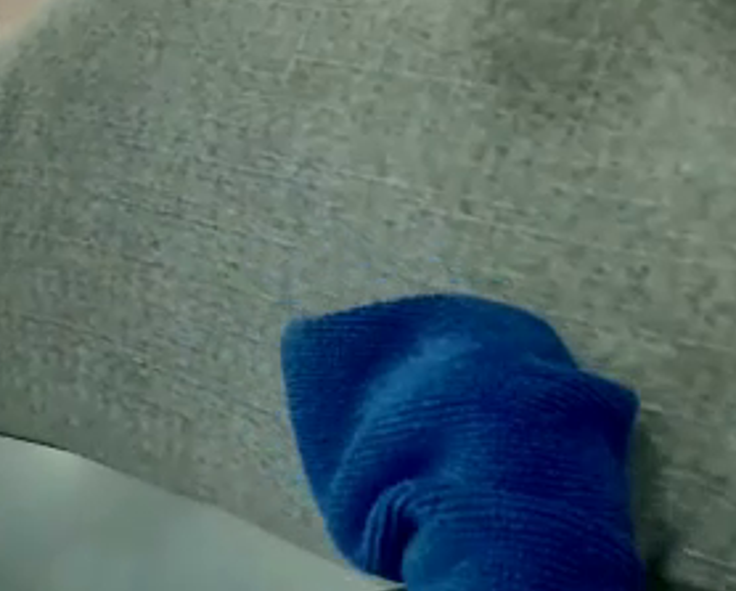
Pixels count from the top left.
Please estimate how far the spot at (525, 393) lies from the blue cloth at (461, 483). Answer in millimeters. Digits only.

21

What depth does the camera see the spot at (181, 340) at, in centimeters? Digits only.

15.1

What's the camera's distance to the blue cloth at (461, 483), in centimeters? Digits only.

6.5

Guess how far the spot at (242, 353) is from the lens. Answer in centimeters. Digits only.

13.3

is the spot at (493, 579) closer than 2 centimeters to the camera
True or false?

False

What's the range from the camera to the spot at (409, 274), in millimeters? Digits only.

102

